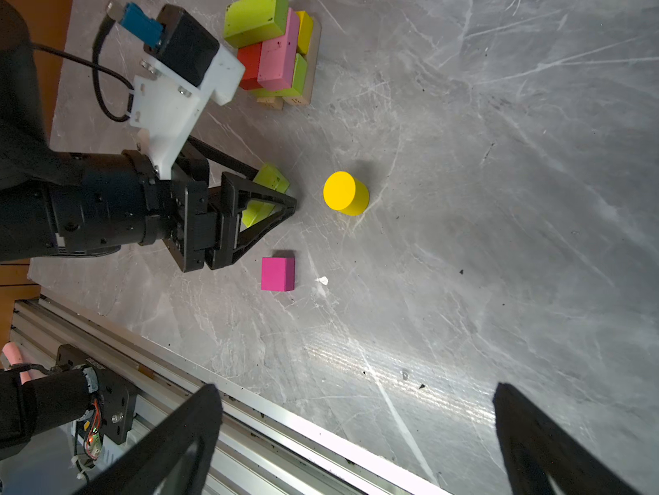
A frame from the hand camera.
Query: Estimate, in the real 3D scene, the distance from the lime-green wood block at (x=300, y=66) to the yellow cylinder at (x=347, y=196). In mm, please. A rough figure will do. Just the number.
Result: 134
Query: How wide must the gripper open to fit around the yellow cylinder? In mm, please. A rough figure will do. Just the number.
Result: 39
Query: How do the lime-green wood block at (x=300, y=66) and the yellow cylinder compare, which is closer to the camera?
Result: yellow cylinder
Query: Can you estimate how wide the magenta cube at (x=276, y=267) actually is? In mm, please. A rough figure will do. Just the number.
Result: 32
